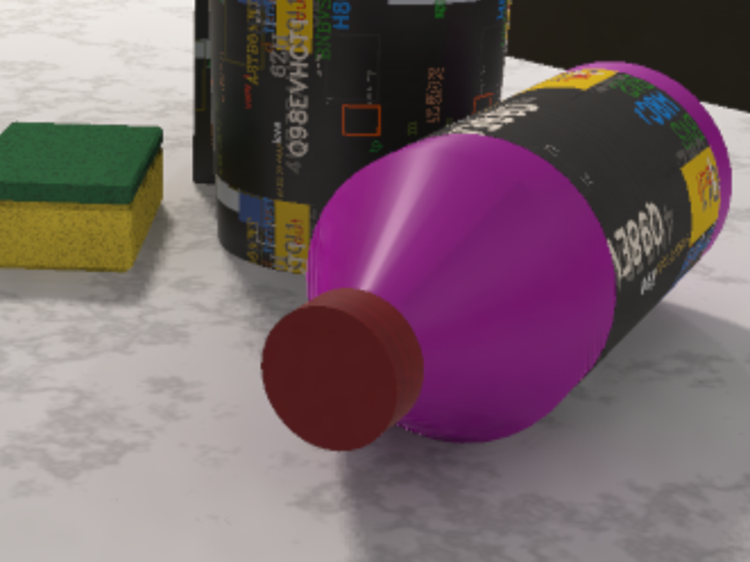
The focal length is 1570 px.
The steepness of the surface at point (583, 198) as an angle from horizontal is 47°.
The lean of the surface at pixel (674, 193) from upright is 21°.
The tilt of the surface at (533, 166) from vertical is 63°.
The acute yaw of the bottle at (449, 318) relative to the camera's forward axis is 24°.
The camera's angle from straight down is 72°.
